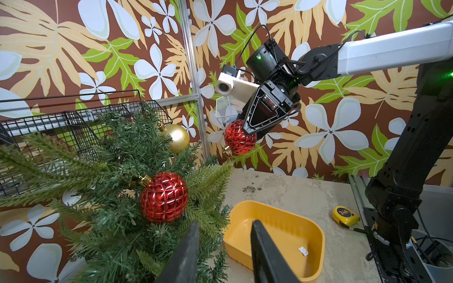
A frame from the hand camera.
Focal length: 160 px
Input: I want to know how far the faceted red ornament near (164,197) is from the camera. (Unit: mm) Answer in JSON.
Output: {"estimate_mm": 170}
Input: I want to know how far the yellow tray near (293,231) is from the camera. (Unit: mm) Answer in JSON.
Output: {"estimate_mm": 452}
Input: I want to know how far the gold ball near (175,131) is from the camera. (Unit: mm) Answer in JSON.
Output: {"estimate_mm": 281}
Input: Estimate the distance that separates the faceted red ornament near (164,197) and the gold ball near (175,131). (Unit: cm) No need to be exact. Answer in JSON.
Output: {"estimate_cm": 13}
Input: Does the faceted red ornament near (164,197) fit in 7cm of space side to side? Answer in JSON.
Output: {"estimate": true}
